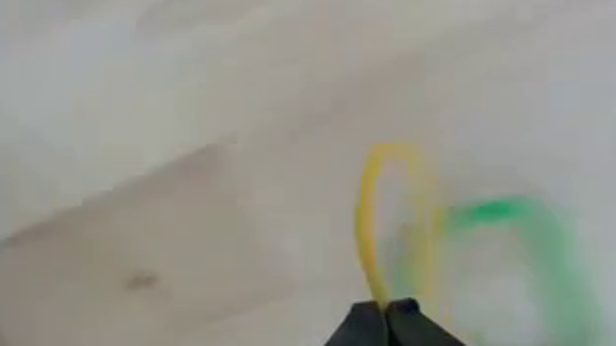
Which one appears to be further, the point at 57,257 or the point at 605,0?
the point at 57,257

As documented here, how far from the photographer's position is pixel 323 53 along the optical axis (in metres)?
0.16

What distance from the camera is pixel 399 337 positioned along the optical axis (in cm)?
8.8

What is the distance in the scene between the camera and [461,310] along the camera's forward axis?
17.6cm

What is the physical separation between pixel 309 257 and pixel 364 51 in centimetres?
5.7

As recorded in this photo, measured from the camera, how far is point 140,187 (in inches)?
6.79

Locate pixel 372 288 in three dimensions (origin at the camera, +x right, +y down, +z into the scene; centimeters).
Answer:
(1.8, 3.3, 17.6)

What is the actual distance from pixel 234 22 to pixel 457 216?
7.8 centimetres

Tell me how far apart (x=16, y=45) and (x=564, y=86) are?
0.14m

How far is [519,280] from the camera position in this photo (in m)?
0.17

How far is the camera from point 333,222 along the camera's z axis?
17.2 cm

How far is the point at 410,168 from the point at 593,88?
5.0cm

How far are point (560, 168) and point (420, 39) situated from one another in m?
0.05

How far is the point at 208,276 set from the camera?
0.18 metres

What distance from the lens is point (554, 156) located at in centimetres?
16.5

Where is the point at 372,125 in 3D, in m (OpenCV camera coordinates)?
(0.017, -0.012, 0.166)

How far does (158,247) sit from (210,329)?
0.094ft

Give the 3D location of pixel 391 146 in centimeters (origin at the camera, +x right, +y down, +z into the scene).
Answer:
(2.2, -0.7, 16.7)

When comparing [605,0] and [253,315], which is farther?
[253,315]

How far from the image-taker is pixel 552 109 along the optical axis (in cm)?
16.3
